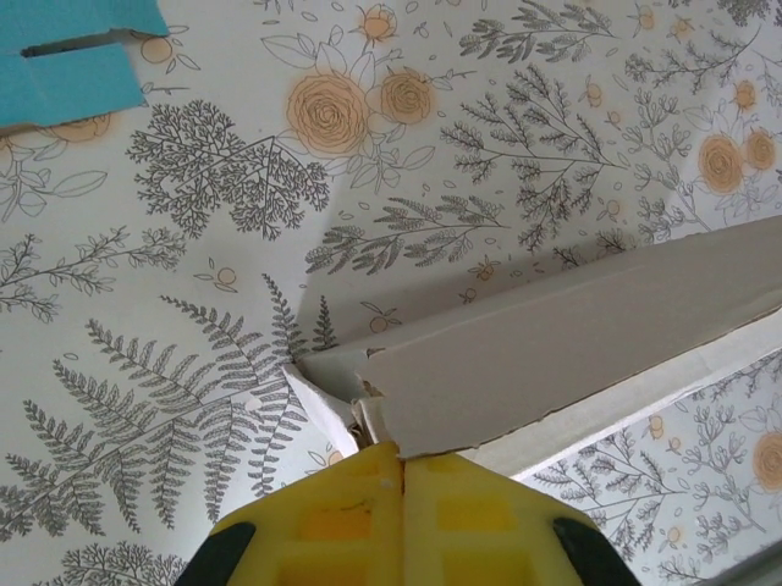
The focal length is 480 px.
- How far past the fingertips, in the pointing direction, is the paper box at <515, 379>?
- around 25mm
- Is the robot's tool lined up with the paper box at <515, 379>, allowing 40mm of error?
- yes
